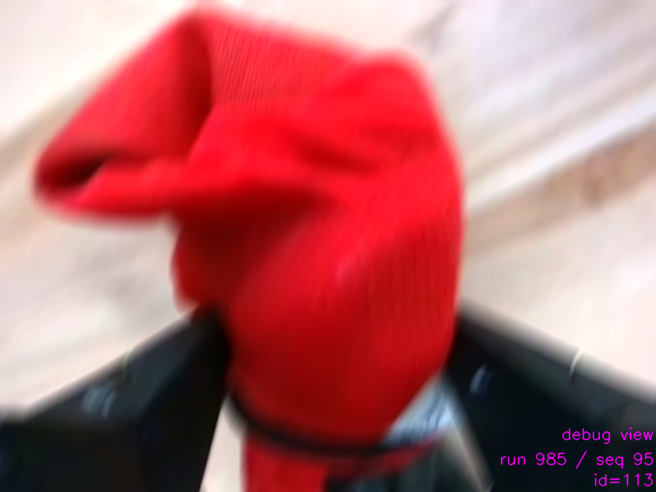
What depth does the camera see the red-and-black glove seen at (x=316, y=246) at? The estimated depth of the red-and-black glove seen at (x=316, y=246) from the camera is 8.1 centimeters.
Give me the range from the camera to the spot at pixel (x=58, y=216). The depth at the spot at pixel (x=58, y=216) is 16.2 centimeters.
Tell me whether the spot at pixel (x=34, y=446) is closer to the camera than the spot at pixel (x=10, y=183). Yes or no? yes
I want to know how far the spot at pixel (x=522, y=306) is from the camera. The range from the camera to the spot at pixel (x=522, y=306) is 17.7 centimeters.
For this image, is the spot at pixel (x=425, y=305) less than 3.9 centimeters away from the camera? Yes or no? no
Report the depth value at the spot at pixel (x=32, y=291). The distance between the camera and the spot at pixel (x=32, y=291) comes out to 16.9 centimeters.
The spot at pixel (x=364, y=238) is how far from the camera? Measured from the camera, the spot at pixel (x=364, y=238) is 7.9 centimeters away.
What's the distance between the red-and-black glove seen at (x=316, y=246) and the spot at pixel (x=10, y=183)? The red-and-black glove seen at (x=316, y=246) and the spot at pixel (x=10, y=183) sit about 14.5 centimeters from each other.
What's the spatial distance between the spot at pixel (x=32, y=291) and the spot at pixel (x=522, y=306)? As the crow flies, the spot at pixel (x=32, y=291) to the spot at pixel (x=522, y=306) is 19.5 centimeters.
